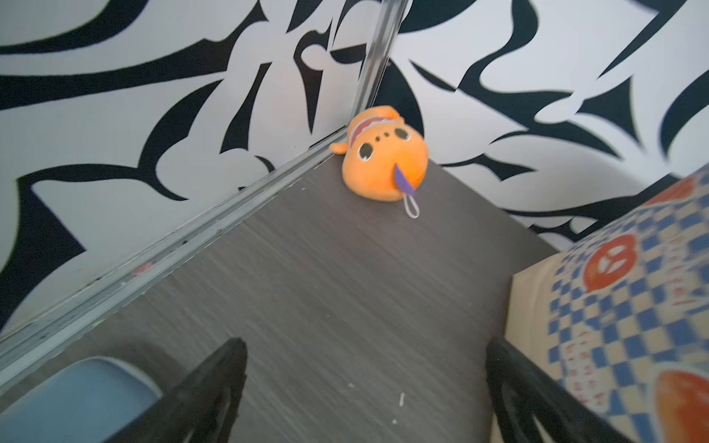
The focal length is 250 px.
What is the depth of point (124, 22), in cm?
17.3
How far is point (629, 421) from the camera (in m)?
0.140
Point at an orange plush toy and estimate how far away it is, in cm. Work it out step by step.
Position in the image: (385, 150)
Edges: (359, 194), (418, 133)
Span in pixels = √((418 − 359)² + (194 − 133)²) = 85 px
True span ≈ 11.2 cm
Distance from the camera = focal length × true span / span in pixels = 250 × 11.2 / 85 = 32.9 cm
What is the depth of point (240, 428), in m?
0.189
